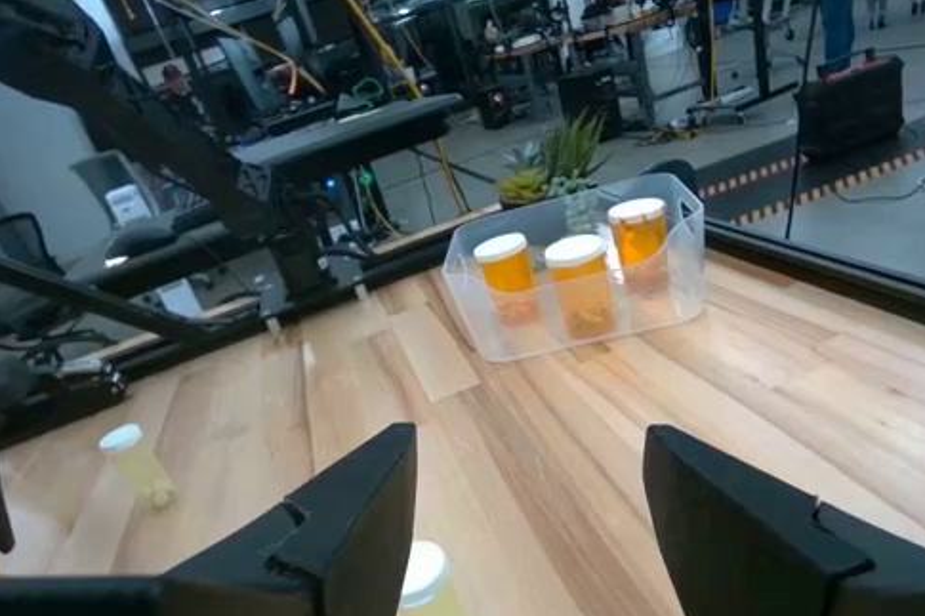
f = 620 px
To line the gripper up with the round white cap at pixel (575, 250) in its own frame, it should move 6.0 cm to the right and 4.5 cm down.
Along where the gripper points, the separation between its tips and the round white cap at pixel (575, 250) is 36.4 cm.
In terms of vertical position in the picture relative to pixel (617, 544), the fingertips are further up.
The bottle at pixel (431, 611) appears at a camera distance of 23.6 cm.
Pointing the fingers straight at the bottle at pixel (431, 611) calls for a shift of 2.9 cm to the left and 12.5 cm down.
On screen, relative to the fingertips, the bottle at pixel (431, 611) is lower.
